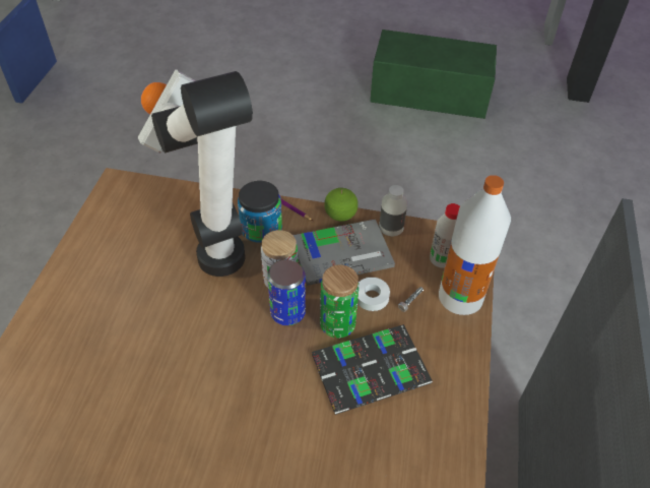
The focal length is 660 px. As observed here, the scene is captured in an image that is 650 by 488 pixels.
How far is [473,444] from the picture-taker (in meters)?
1.082

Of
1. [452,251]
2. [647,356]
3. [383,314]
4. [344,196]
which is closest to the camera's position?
[647,356]

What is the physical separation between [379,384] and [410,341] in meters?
0.109

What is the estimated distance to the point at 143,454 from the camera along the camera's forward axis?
1.065 metres

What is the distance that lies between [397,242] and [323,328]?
27.4cm

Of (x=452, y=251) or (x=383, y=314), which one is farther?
(x=383, y=314)

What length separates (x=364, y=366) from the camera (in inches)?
45.85

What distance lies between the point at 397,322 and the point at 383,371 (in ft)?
0.378

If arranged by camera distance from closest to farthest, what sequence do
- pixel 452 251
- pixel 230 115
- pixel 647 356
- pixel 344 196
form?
pixel 230 115 < pixel 647 356 < pixel 452 251 < pixel 344 196

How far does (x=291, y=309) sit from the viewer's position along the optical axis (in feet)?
3.896

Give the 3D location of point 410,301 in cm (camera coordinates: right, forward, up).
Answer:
(16.5, 125.6, -11.0)

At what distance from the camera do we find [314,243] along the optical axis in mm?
1348

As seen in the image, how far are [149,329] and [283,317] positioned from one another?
0.816 ft

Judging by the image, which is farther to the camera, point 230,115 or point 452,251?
point 452,251

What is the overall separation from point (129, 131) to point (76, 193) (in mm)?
377

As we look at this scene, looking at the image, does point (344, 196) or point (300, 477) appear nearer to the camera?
point (300, 477)

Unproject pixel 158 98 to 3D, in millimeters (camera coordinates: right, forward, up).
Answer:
(-339, 1353, 298)

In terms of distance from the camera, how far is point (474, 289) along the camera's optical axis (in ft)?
3.903

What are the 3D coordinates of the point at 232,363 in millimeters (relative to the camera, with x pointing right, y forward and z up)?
(-166, 1176, -213)

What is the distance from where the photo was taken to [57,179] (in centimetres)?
249.4

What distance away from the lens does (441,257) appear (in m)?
1.304

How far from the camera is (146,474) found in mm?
1044

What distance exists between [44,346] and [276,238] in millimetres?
458
